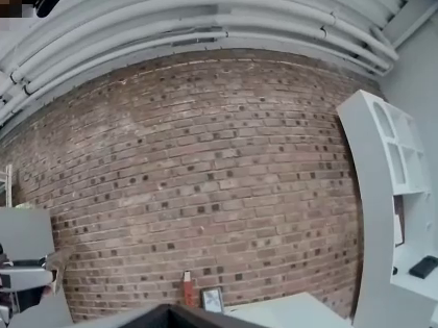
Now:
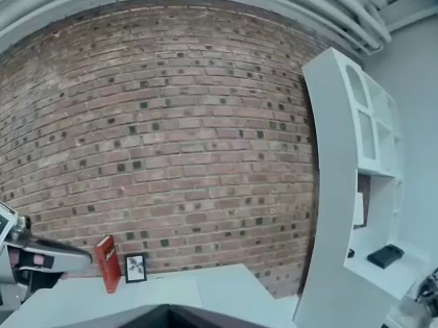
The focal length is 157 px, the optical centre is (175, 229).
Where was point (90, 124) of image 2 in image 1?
[170, 170]
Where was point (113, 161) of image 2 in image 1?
[193, 204]
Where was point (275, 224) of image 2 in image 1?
[330, 253]
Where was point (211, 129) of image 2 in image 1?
[275, 174]
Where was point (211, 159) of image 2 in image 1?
[277, 201]
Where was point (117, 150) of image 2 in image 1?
[197, 194]
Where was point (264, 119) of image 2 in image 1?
[314, 161]
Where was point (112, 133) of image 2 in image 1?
[191, 179]
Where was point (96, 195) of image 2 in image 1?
[177, 234]
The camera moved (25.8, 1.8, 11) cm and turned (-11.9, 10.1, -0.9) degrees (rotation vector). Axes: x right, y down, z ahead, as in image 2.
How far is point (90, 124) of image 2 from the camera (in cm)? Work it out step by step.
Match in image 1: (170, 170)
Lens distortion: too large to triangulate
Depth ≈ 63.9 cm
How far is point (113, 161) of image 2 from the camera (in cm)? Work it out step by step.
Match in image 1: (193, 204)
Lens distortion: too large to triangulate
Depth ≈ 70.2 cm
